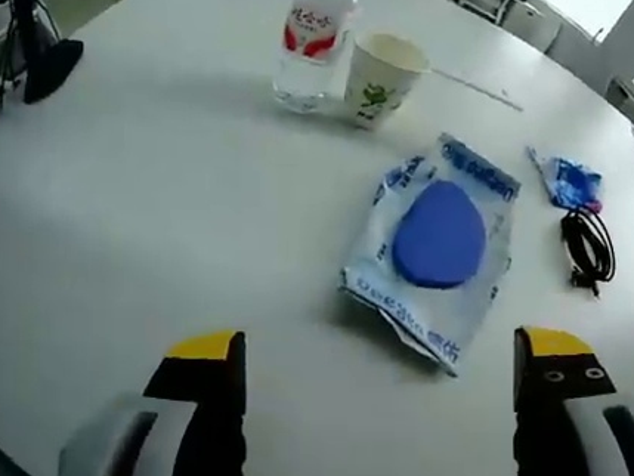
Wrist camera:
depth of the spot at <608, 21> (millimeters): 1435
dist the spot at <551, 231> to the spot at <244, 40> (millimeters): 443
Distance (the spot at <229, 129>, the spot at <608, 21>) (millimeters): 3618
the spot at <401, 327> range from camera (millimeters): 185
